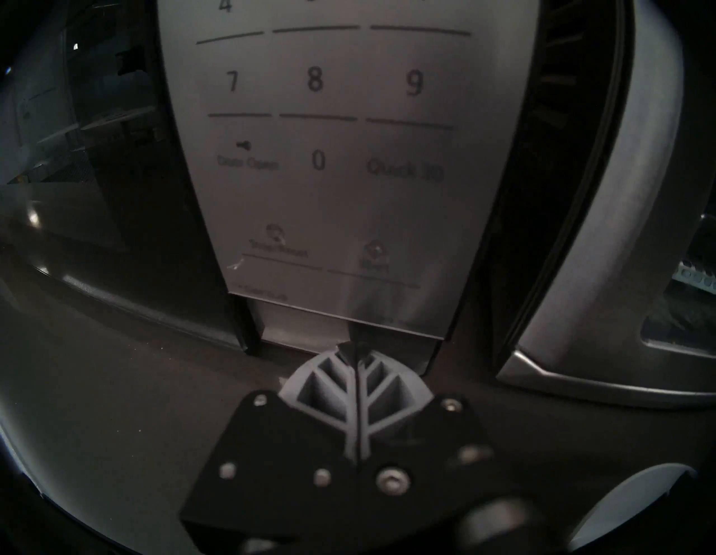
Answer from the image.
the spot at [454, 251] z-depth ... 69 mm
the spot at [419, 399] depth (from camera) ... 78 mm
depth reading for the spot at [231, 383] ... 135 mm
